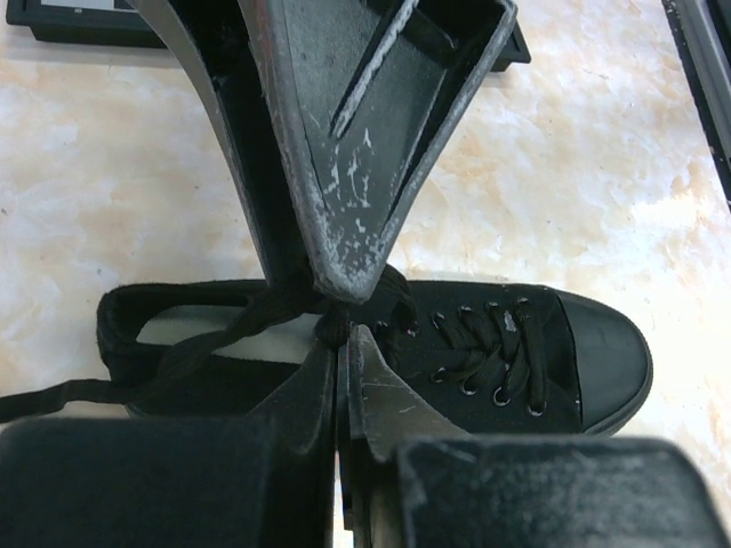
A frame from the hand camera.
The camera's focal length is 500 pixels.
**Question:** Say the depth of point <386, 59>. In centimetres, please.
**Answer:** Approximately 11.7 centimetres.

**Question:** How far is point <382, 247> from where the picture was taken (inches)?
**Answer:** Approximately 4.4 inches.

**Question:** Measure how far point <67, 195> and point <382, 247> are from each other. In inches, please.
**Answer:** Approximately 8.0 inches.

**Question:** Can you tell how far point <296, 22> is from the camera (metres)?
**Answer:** Approximately 0.106 metres.

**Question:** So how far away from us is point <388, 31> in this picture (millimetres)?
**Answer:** Approximately 112 millimetres.

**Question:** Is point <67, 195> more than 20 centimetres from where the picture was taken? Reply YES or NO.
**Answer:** YES.

